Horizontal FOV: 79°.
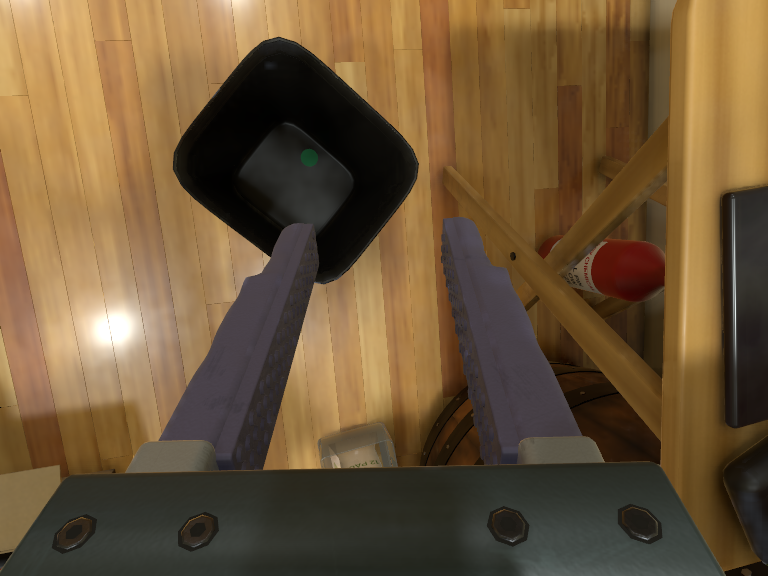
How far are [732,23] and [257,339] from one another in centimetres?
31.5

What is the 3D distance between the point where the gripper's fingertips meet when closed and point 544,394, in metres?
0.094

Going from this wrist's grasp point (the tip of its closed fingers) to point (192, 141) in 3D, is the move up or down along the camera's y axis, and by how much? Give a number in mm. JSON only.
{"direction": "up", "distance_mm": 165}

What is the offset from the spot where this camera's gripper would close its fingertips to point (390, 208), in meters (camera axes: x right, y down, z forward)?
(0.011, -0.092, 0.469)

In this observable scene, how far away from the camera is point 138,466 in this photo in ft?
0.241

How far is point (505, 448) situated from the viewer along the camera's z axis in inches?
3.04

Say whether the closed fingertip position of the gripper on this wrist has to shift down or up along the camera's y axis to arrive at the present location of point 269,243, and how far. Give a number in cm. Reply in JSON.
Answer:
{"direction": "up", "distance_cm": 4.5}

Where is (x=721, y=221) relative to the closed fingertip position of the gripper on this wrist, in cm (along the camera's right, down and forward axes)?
(20.4, -2.3, 11.1)

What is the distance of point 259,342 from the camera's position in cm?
10.5

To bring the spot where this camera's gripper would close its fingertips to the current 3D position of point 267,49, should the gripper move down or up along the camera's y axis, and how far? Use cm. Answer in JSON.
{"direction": "up", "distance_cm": 27.9}

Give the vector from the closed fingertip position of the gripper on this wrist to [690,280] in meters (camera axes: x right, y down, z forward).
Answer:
(0.186, 0.012, 0.112)

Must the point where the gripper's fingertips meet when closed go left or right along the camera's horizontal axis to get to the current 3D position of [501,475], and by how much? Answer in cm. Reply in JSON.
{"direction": "right", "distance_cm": 1.7}

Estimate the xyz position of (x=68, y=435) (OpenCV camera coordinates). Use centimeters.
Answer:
(-58.5, 27.4, 86.1)

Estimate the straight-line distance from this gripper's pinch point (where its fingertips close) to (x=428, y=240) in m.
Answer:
0.791

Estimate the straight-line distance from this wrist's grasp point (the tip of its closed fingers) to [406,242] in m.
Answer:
0.778

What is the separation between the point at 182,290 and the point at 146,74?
379 millimetres

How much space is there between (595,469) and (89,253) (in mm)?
943

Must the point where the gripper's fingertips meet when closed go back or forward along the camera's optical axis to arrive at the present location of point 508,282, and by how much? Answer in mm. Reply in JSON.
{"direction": "back", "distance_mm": 45}

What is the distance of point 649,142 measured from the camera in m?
0.414

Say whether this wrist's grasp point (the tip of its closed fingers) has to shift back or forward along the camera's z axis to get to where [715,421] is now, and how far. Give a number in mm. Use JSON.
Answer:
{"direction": "forward", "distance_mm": 133}
